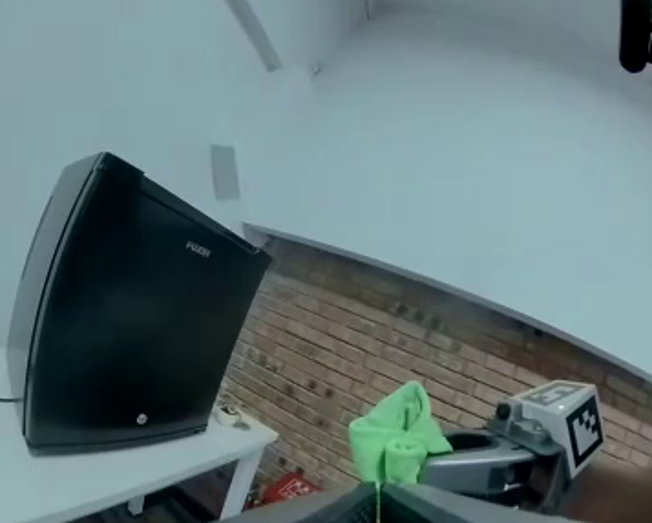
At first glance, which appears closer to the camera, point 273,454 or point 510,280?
point 510,280

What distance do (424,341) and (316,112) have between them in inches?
46.91

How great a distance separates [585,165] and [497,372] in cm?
94.2

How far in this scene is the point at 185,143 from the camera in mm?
1092

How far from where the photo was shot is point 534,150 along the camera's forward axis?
3.135 ft

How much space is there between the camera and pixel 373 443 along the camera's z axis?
7.11 inches

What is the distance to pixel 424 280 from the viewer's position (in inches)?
36.51

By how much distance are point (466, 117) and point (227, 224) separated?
1.135 m

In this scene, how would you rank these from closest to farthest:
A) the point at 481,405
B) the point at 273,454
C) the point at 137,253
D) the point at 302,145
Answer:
the point at 137,253, the point at 481,405, the point at 273,454, the point at 302,145

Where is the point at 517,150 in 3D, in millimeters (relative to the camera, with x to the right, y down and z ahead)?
(740, -497, 976)

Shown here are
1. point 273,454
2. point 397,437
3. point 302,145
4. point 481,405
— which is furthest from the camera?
point 302,145

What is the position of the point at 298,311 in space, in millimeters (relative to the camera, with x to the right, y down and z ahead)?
(-117, 205, 1150)

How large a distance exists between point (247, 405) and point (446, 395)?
830 mm

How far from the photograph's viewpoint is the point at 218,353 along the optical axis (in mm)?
612

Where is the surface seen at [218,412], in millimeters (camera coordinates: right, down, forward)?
(-330, 414, 708)

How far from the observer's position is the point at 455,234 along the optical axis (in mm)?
915

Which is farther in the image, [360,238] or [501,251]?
[360,238]

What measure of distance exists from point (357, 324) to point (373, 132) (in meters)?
0.833

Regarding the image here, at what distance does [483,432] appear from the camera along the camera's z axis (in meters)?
0.210

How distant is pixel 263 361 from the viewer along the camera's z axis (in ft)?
3.673

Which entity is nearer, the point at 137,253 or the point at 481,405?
the point at 137,253

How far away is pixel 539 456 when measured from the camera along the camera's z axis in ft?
0.474

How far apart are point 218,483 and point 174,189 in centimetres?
126.4
